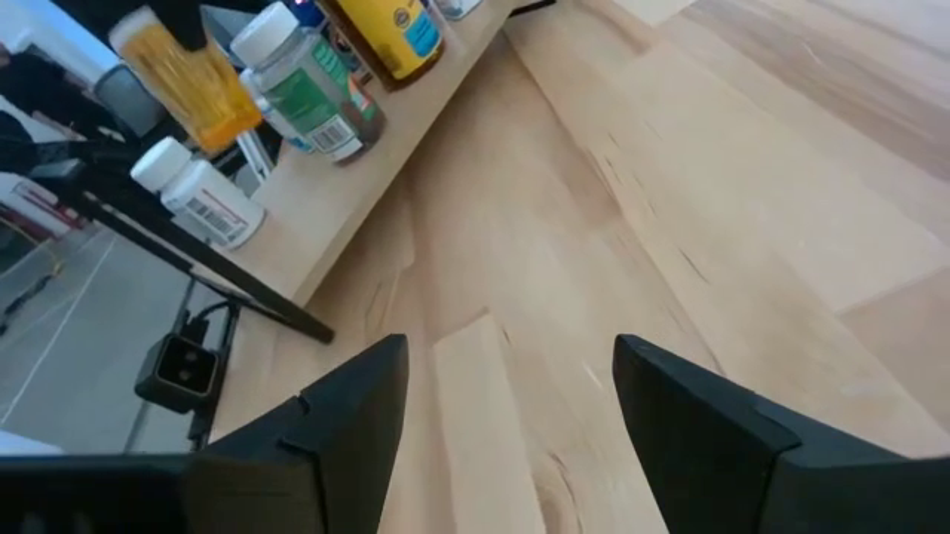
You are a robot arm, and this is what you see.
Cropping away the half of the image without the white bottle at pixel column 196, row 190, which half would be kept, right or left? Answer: Left.
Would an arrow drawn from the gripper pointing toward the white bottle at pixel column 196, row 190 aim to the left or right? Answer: Left.
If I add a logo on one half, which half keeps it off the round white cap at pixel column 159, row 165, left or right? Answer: Right.
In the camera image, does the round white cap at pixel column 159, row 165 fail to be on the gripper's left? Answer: No.
